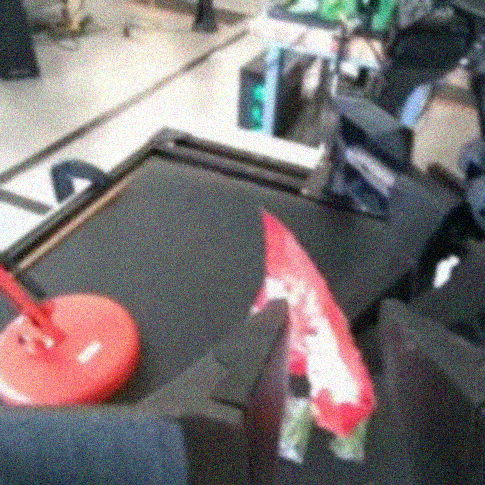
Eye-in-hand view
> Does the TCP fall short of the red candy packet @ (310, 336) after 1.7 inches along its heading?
No.
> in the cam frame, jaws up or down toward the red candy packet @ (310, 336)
Down.
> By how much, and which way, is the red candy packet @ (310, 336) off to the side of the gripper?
0.3 inches left.
